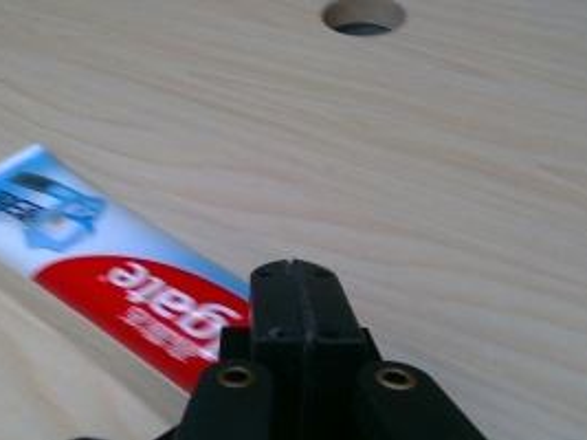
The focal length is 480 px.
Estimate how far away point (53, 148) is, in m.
0.233
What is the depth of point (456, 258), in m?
0.177
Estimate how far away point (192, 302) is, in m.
0.142
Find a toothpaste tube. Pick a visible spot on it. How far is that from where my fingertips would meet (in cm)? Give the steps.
Where the fingertips would meet: at (278, 291), depth ≈ 11.2 cm
Toothpaste tube: at (152, 291), depth ≈ 14.7 cm
Ahead = object depth - fingertip depth = 14.7 - 11.2 = 3.5 cm
Right of the fingertips ≈ -3.6 cm
Down from the fingertips ≈ 0.2 cm
Straight-line distance = sqrt(ahead^2 + right^2 + down^2) = sqrt(3.5^2 + (-3.6)^2 + 0.2^2) = 5.0 cm
